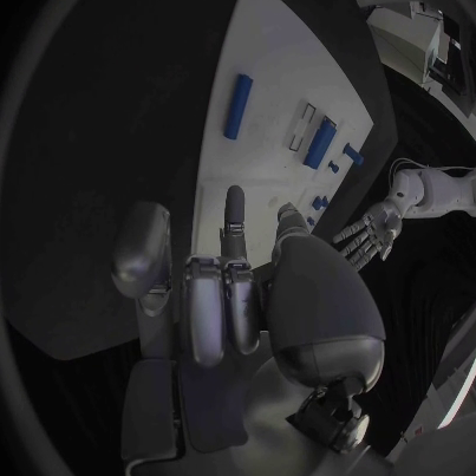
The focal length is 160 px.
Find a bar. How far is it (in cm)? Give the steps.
Pixel: (239, 105)
Opposite edges: (229, 137), (246, 76)
Size in pixels = √((246 - 229)² + (137 - 76)²) = 63 px
Physical size ≈ 4.8 cm
Distance = focal length · physical size / size in pixels = 160 · 4.8 / 63 = 12.2 cm
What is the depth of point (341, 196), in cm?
46.1
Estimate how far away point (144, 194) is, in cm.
13.9
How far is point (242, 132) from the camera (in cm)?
15.8
